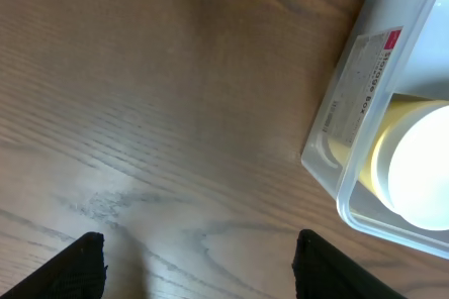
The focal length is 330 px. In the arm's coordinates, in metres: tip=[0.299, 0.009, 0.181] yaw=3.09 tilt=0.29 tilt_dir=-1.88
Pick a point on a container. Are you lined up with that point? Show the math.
Container: at (352, 110)
Where the gripper would land: (175, 131)
Error right in the image ≈ 0.120 m
Error up in the image ≈ 0.026 m
Image right, in the arm's axes = (cos(yaw), sin(yaw)) = (cos(3.09), sin(3.09)) = (-0.999, 0.052)
Image up, in the arm's axes = (-sin(yaw), cos(yaw)) = (-0.052, -0.999)
Move = error right · image right + error up · image up = 0.120 · (-0.999, 0.052) + 0.026 · (-0.052, -0.999) = (-0.121, -0.020) m
New position = tip + move = (0.299, 0.009) + (-0.121, -0.020) = (0.178, -0.011) m
Distance to move = √((-0.121)² + (-0.020)²) = 0.123 m
Lined up (within 0.02 m)? 0.123 ≥ 0.02, so no
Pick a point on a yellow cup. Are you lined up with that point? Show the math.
Yellow cup: at (438, 164)
Where the gripper would land: (175, 131)
Error right in the image ≈ 0.153 m
Error up in the image ≈ -0.001 m
Image right, in the arm's axes = (cos(yaw), sin(yaw)) = (cos(3.09), sin(3.09)) = (-0.999, 0.052)
Image up, in the arm's axes = (-sin(yaw), cos(yaw)) = (-0.052, -0.999)
Move = error right · image right + error up · image up = 0.153 · (-0.999, 0.052) + (-0.001) · (-0.052, -0.999) = (-0.153, 0.009) m
New position = tip + move = (0.299, 0.009) + (-0.153, 0.009) = (0.146, 0.018) m
Distance to move = √((-0.153)² + 0.009²) = 0.153 m
Lined up (within 0.02 m)? 0.153 ≥ 0.02, so no
